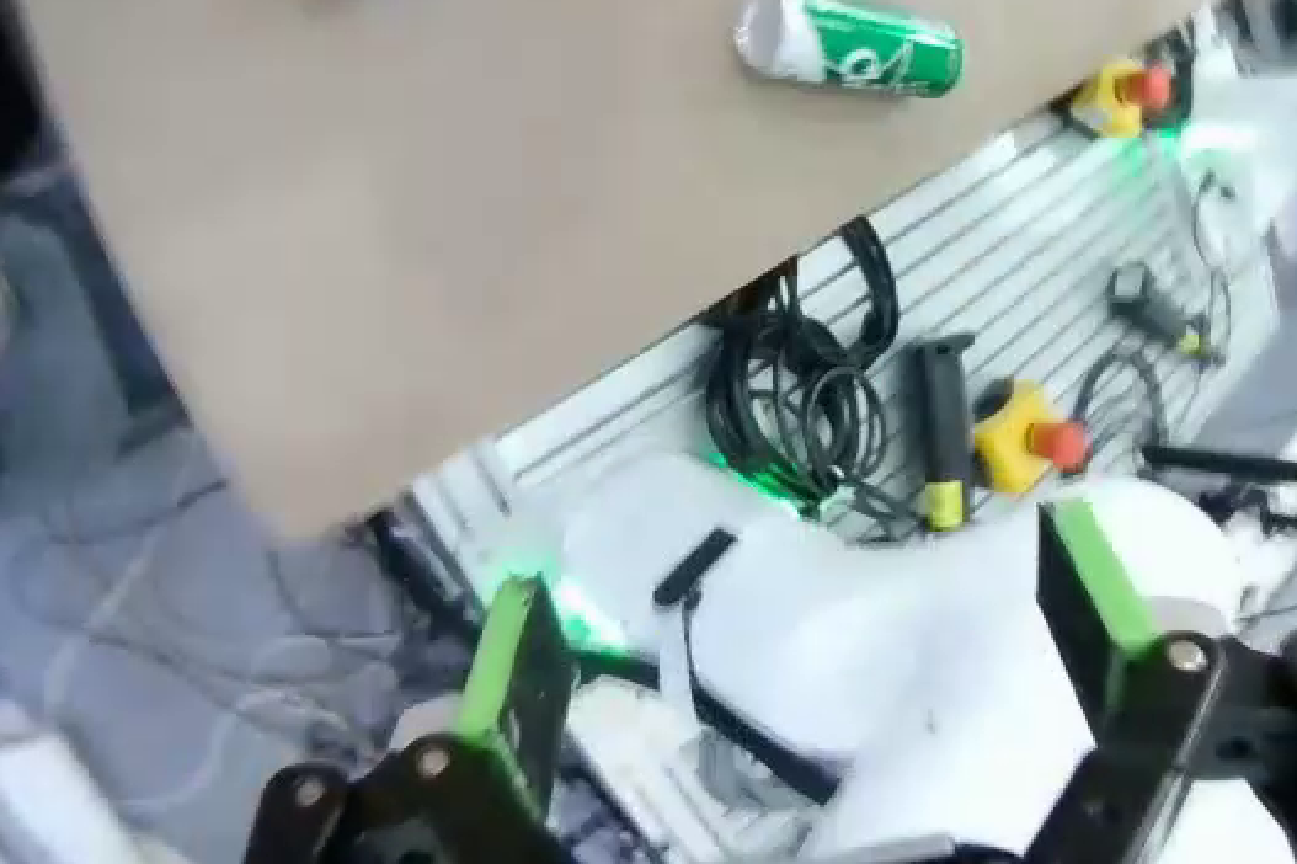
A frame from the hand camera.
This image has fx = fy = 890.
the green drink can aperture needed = 4.8 cm
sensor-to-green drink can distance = 45.3 cm
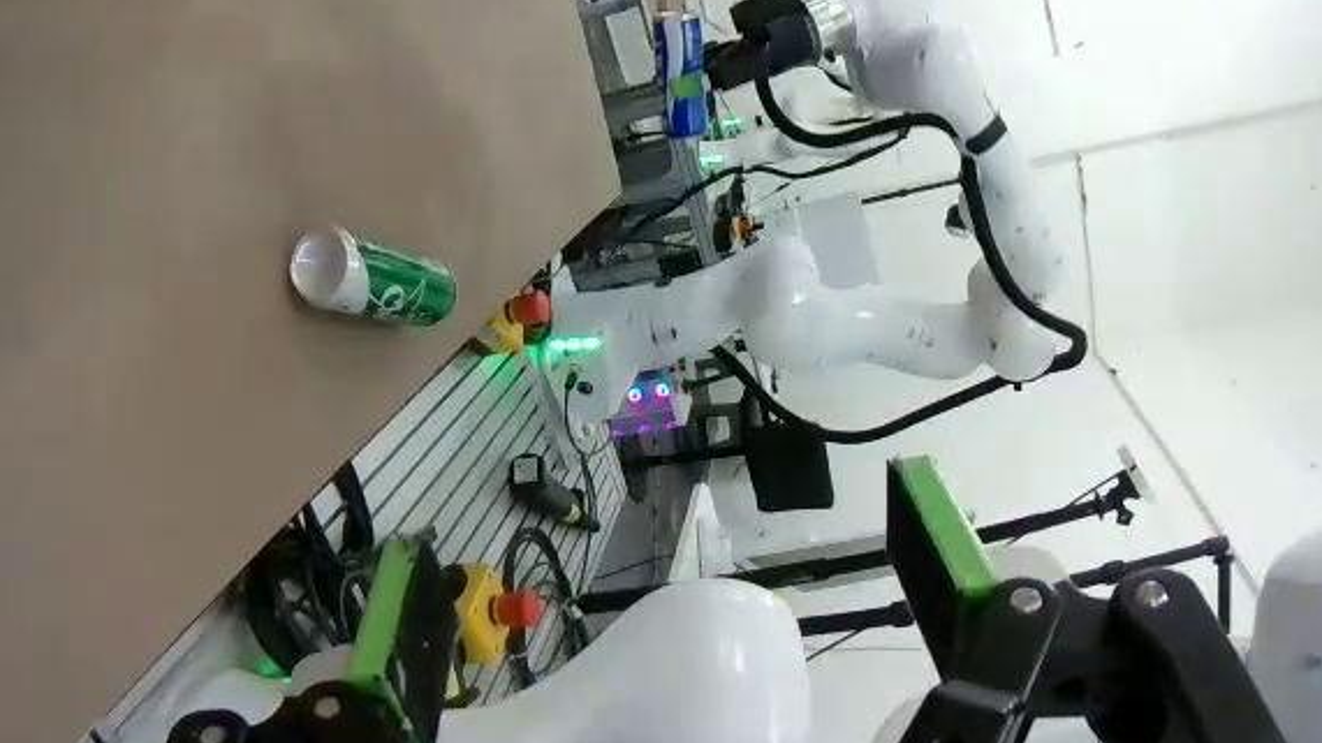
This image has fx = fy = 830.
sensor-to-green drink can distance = 48.8 cm
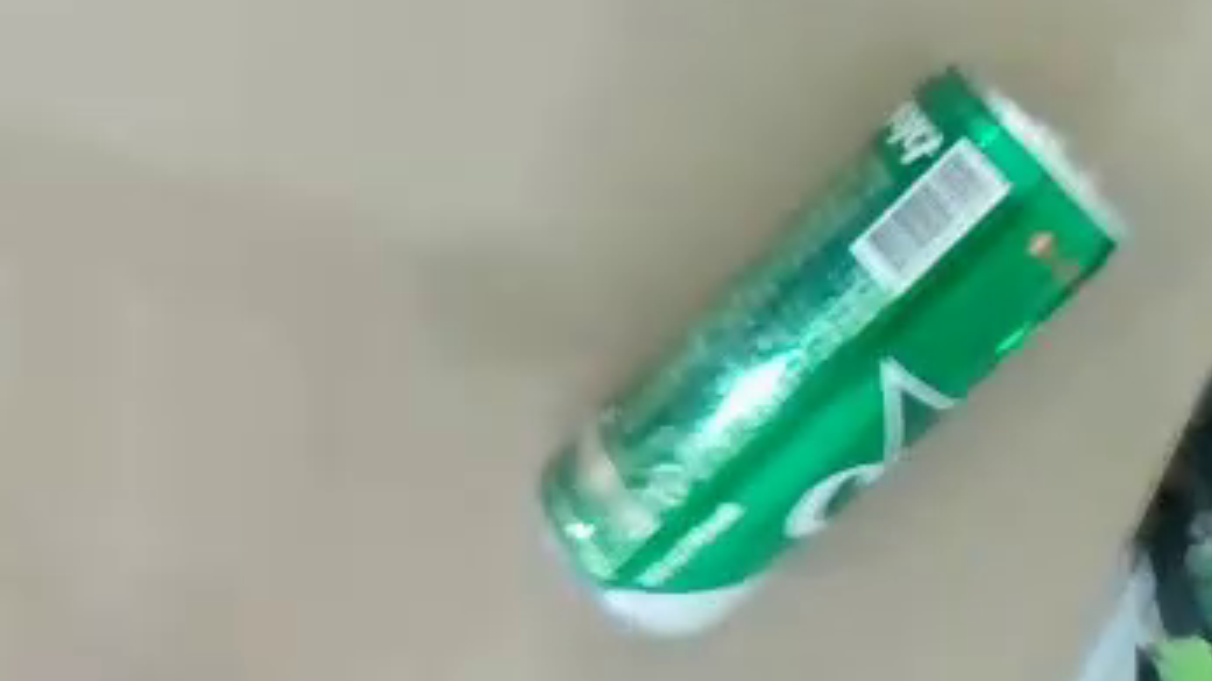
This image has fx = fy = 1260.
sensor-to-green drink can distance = 23.1 cm
